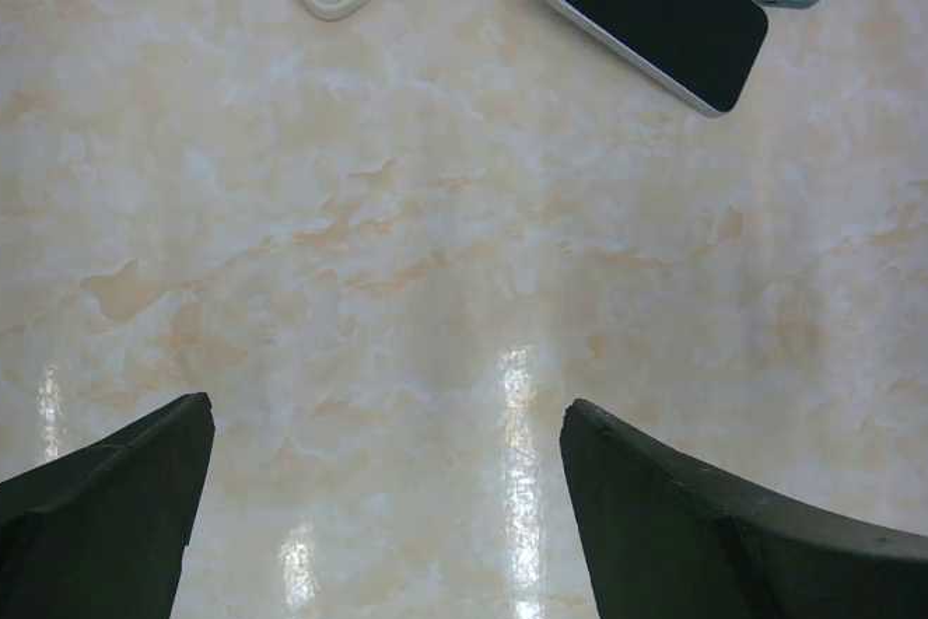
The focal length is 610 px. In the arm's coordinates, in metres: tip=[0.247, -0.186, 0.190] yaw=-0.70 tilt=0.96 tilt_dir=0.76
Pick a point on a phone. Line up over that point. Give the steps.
Phone: pixel (690, 41)
Going straight down, the gripper lands at: (332, 398)
Offset right in the picture ~ 0.204 m
Offset up in the picture ~ 0.205 m
Picture right, in the arm's axes = (cos(yaw), sin(yaw)) = (cos(-0.70), sin(-0.70)) = (0.765, -0.644)
Picture up, in the arm's axes = (-sin(yaw), cos(yaw)) = (0.644, 0.765)
Move = offset right * picture right + offset up * picture up = 0.204 * (0.765, -0.644) + 0.205 * (0.644, 0.765) = (0.288, 0.025) m
Goal = tip + move = (0.247, -0.186) + (0.288, 0.025) = (0.535, -0.161) m
Distance to move = sqrt(0.288**2 + 0.025**2) = 0.289 m
Lined up before moving (within 0.02 m)? 0.289 >= 0.02, so no
